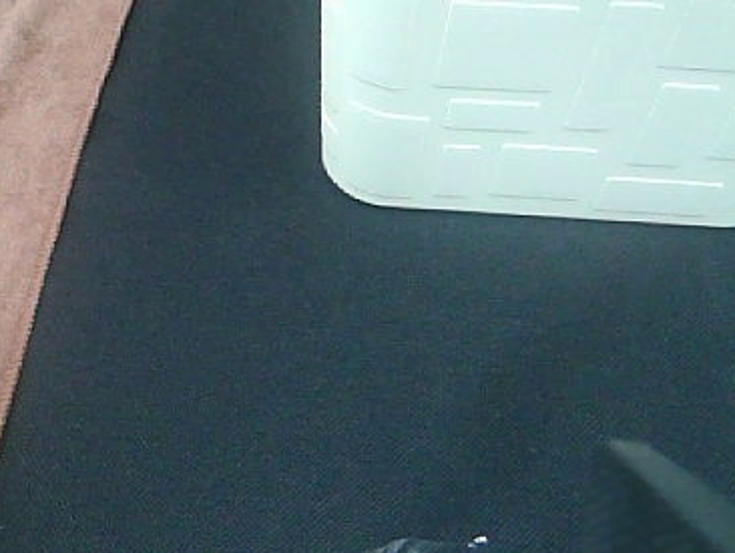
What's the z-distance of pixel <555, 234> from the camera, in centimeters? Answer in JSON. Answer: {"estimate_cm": 46.5}
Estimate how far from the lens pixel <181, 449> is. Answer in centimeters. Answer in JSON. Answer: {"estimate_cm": 38.3}
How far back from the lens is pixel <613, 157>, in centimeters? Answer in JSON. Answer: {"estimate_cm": 43.6}
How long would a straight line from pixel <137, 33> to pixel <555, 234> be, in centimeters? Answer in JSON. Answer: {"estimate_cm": 24.2}
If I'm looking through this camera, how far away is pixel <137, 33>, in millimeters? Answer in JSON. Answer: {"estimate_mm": 524}
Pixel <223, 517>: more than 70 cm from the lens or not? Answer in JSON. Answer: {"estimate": false}
